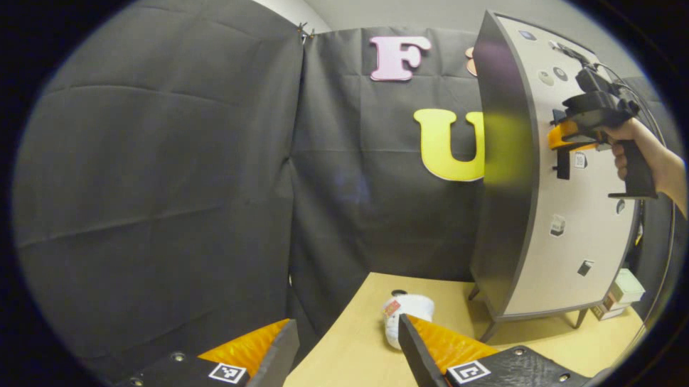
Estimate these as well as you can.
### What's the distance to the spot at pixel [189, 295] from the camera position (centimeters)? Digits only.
51.6

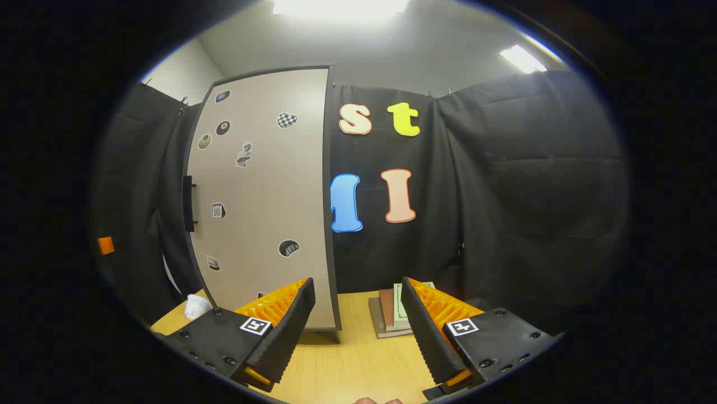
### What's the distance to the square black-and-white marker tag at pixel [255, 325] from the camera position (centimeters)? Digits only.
5.9

